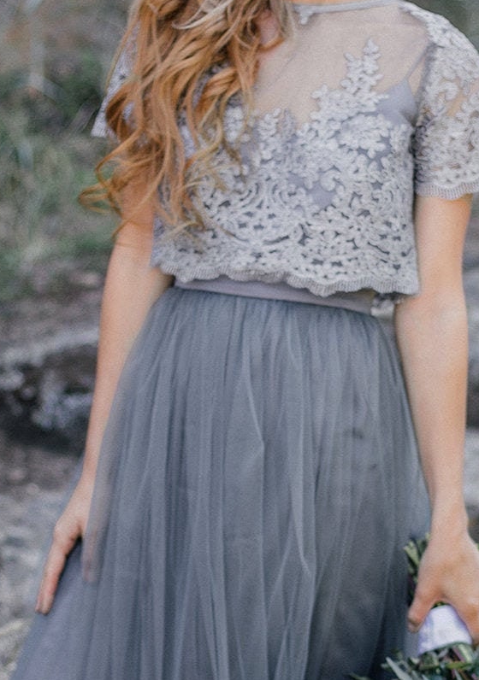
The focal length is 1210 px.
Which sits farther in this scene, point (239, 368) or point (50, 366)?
point (50, 366)

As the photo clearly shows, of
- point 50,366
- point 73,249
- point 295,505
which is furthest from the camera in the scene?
point 73,249

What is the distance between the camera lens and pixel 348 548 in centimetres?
196

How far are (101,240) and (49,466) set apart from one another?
100 cm

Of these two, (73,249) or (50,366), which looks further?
(73,249)

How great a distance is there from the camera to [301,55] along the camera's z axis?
2006 mm

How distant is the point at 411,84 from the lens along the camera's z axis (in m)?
1.96

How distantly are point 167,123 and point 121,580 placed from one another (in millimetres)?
749

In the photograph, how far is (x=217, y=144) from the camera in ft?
6.50

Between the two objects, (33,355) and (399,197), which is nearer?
(399,197)

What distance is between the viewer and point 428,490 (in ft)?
6.43

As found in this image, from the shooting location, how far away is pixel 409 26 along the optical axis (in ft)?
6.54

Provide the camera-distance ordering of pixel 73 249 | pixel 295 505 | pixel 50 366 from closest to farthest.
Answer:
1. pixel 295 505
2. pixel 50 366
3. pixel 73 249

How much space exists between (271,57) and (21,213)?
2072 mm

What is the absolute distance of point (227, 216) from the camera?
198cm

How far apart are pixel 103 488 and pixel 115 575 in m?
0.17

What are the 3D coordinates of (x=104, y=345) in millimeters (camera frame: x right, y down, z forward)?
(-231, 10, 2113)

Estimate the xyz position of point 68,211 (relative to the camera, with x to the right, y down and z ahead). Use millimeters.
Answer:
(-554, -420, 4012)

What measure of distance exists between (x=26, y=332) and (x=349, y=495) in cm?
153

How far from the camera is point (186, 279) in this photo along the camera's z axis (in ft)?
6.66

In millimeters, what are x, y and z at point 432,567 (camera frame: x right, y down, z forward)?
(305, 361, 1899)

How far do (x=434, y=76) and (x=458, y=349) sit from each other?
447mm

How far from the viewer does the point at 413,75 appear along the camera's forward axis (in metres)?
1.96
